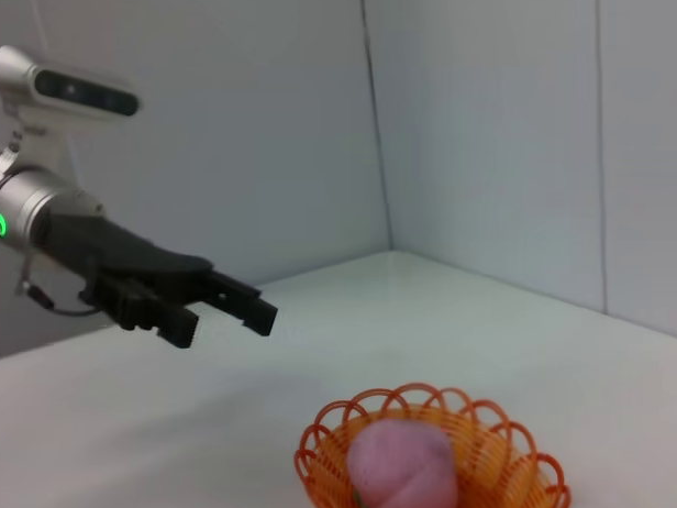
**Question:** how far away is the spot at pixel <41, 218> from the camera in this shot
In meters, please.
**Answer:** 0.424 m

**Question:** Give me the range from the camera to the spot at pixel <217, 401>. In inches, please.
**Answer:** 23.5 in

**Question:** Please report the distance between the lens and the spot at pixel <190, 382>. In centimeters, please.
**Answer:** 65.1 cm

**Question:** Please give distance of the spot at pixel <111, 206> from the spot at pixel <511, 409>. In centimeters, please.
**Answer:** 56.9 cm

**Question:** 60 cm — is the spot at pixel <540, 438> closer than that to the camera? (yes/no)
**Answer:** yes

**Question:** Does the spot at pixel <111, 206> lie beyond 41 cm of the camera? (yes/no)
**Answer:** yes

